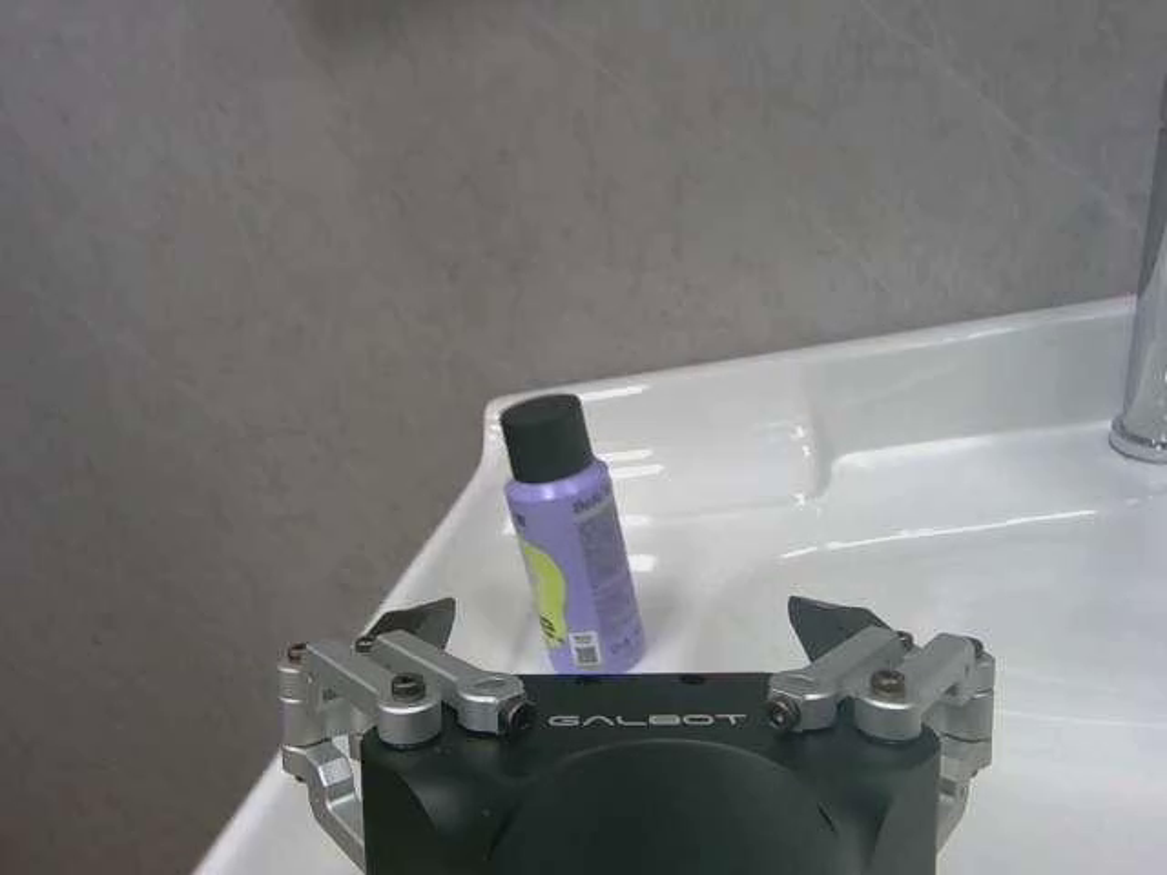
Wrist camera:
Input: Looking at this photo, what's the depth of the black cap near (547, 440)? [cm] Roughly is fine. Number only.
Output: 27
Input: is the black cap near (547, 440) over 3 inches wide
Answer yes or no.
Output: No.
